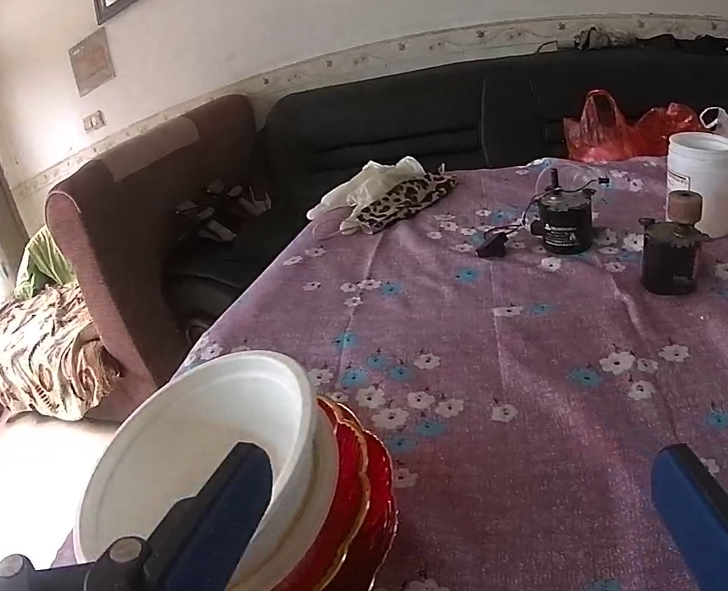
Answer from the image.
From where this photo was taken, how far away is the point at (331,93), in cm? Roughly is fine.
167 cm.
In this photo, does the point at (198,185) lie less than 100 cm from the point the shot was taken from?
No.
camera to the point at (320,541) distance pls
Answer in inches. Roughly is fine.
7 in.
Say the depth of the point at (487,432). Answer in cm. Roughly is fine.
31 cm.
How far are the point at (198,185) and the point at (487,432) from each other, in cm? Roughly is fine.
150 cm.
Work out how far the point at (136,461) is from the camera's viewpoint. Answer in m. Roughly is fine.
0.25 m.
